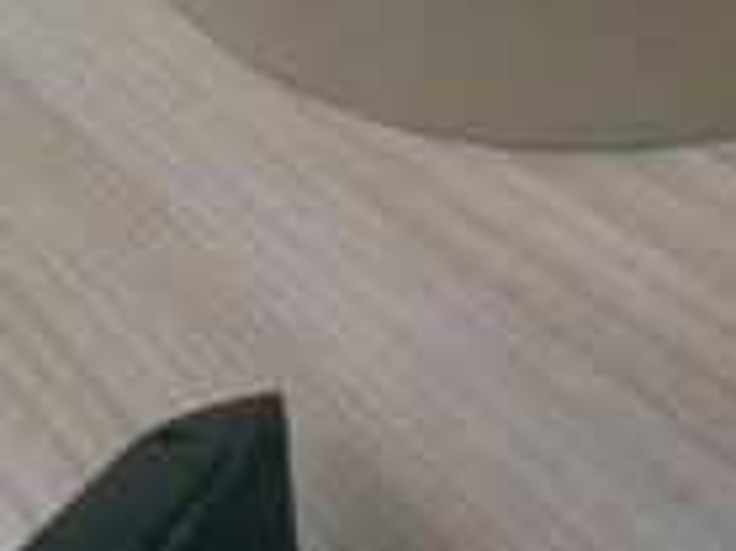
point-to-point distance the point at (463,548)–the point at (378,394) (cm) = 2
the point at (410,426) z-depth (cm) = 11
d(the point at (410,426), the point at (622,2)) (cm) = 5
the point at (283,331) camera range (cm) = 12
the point at (378,394) range from camera (cm) = 12
